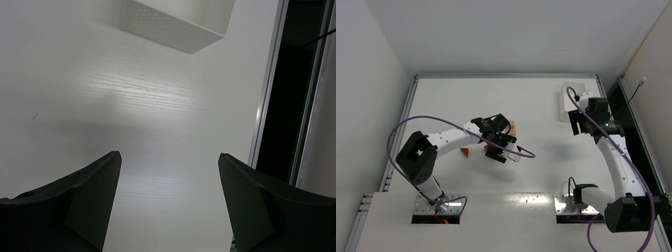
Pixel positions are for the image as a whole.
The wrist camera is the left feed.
What distance is the white tray located at 176,23 from the robot's fingertips (millimetres)? Reply in plain English.
Answer:
About 169 millimeters.
